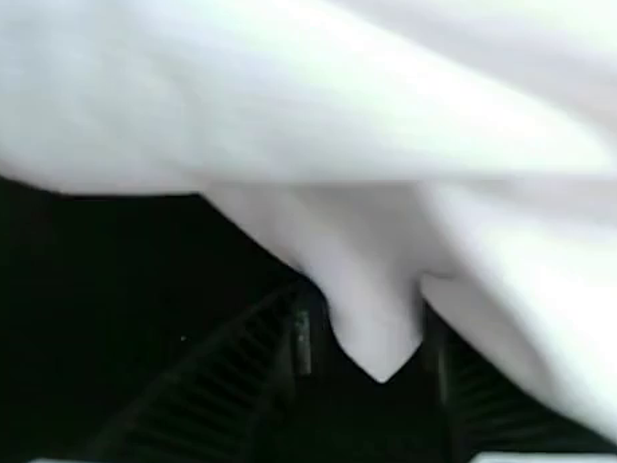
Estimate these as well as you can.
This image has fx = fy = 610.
Distance of the point at (509, 171) from the lens?
Approx. 98 millimetres

quick q: the point at (137, 51) farther from cam than the point at (146, 297)? (Y/N)
N

how far away is the point at (616, 6) from the camera in this shot
Approx. 94 millimetres

Compute the depth of the point at (86, 38) in camera coordinates.
Approx. 99 millimetres

In terms of distance to the camera, which is greater: the point at (557, 219) or the point at (103, 337)?
The point at (103, 337)

So how far is the point at (146, 297) from the point at (509, 171)?
Approx. 78 millimetres

